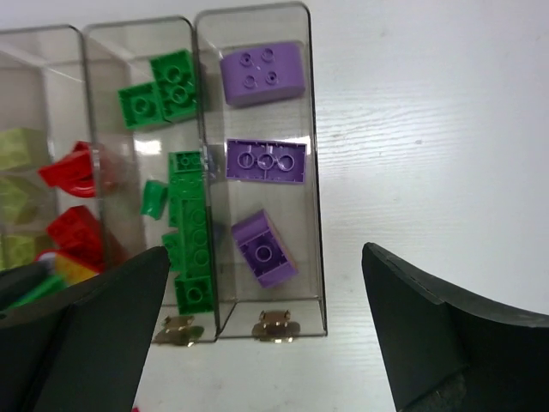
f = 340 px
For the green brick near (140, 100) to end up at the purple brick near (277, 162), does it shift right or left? Right.
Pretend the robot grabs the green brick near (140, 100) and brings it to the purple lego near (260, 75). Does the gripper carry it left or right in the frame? Right.
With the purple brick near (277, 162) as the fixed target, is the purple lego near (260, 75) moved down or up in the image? Down.
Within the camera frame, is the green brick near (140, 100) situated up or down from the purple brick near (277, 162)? Up.
